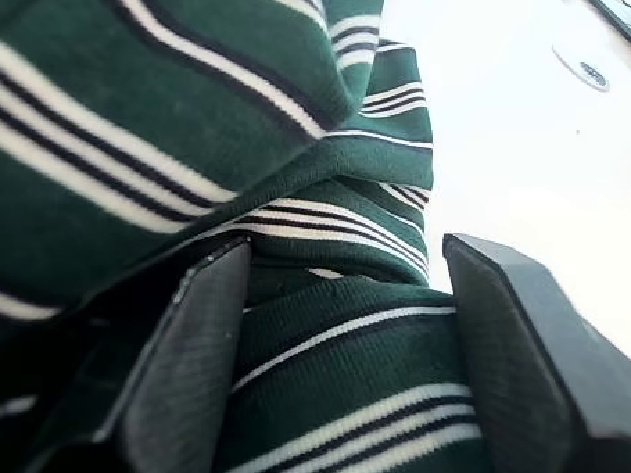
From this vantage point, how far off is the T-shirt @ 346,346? Approx. 8.2 cm.
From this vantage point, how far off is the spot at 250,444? Approx. 7.6 cm.
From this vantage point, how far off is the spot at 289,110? Approx. 7.6 cm.
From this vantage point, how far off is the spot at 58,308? Approx. 7.1 cm.
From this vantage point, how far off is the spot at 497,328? Approx. 6.9 cm.
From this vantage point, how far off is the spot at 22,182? Approx. 6.3 cm.
